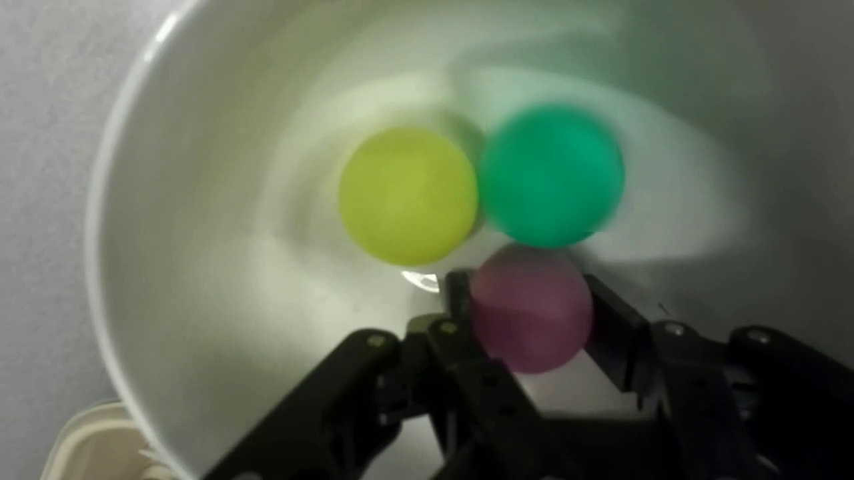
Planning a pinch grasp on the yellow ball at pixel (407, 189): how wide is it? The yellow ball at pixel (407, 189) measures 4.0 cm across.
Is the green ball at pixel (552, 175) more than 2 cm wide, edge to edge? Yes
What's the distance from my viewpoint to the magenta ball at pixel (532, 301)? The distance from the camera to the magenta ball at pixel (532, 301) is 14.3 cm.
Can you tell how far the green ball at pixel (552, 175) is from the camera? The depth of the green ball at pixel (552, 175) is 13.2 cm.
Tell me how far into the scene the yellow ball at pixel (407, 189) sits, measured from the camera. From the viewpoint of this photo, the yellow ball at pixel (407, 189) is 13.8 cm away.
